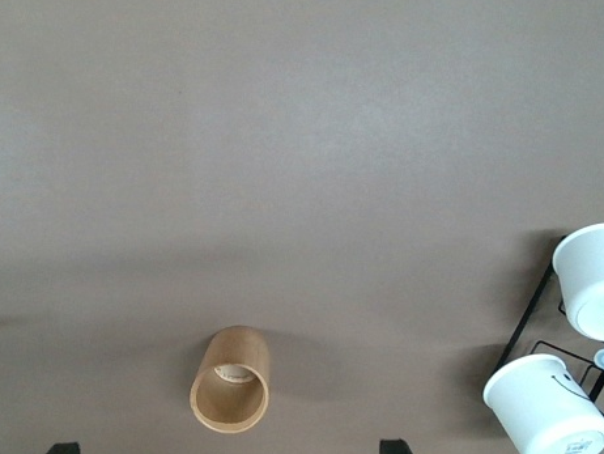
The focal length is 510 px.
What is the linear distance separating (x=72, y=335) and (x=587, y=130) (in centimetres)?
67.6

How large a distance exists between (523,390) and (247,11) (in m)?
0.512

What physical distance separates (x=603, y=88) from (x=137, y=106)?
21.31 inches

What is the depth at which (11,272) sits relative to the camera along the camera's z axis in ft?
2.001

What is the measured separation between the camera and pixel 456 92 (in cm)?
61.1

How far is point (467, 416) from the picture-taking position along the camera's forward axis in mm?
656

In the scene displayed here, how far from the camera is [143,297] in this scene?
0.621 meters

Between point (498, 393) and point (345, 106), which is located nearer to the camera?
point (498, 393)

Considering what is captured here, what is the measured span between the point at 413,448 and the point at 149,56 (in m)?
0.591

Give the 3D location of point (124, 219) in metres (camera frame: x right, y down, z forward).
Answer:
(-0.218, -0.010, 0.610)

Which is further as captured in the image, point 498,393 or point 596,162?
point 596,162

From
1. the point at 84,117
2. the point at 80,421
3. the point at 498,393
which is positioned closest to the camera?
the point at 498,393

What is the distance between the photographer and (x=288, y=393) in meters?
0.643

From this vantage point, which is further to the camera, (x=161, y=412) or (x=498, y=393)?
(x=161, y=412)

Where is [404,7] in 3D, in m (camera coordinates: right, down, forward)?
(0.115, -0.248, 0.598)

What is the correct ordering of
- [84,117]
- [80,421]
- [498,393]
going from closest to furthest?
[498,393]
[84,117]
[80,421]

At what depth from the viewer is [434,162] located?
61.9 cm

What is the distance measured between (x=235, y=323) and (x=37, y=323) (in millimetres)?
257

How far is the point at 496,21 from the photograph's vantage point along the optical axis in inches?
23.78

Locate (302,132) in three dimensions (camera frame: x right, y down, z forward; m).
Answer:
(0.000, -0.110, 0.608)

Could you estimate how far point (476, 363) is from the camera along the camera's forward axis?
649 millimetres

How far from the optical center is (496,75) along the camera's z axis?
61.1 centimetres

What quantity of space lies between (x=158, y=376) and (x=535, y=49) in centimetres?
60.0
